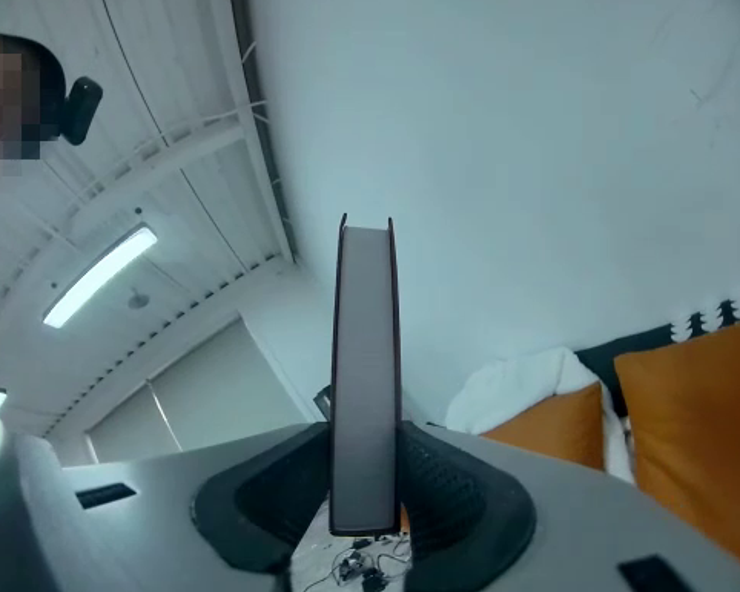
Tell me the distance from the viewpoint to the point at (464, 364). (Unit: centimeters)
The depth is 104.1cm.

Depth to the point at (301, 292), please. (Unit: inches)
It's about 112.2in away.

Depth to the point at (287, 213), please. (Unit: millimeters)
I'd estimate 2300mm.

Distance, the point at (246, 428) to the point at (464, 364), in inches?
About 103.1in, straight-line.

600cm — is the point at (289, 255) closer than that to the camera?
Yes.

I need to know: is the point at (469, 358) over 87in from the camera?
No.

